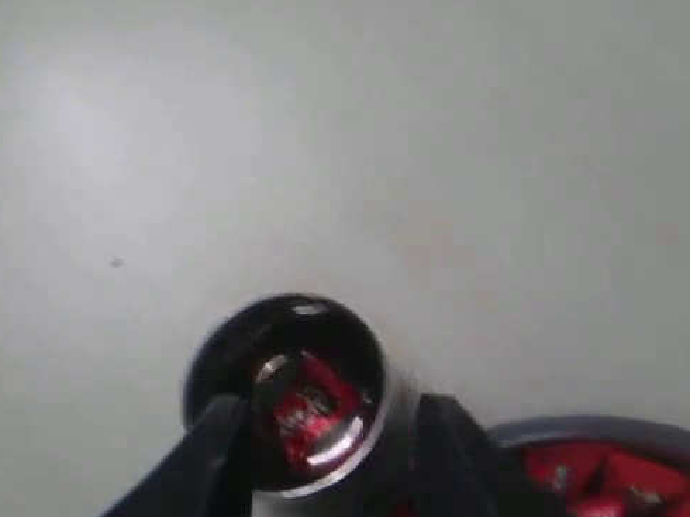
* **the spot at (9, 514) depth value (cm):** 28.7
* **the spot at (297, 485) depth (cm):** 22.3
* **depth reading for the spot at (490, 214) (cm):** 31.1
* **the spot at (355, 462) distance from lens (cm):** 21.2
